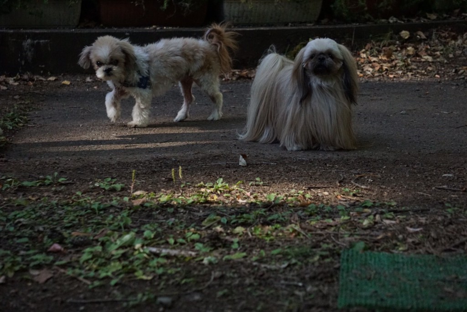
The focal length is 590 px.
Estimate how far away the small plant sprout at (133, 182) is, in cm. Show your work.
Opposite edges: (134, 169), (132, 195)
True size ≈ 19.8 cm
Apparent size = √((134 - 132)² + (195 - 169)²) = 26 px
Depth = focal length · true size / apparent size = 590 · 19.8 / 26 = 449.3 cm
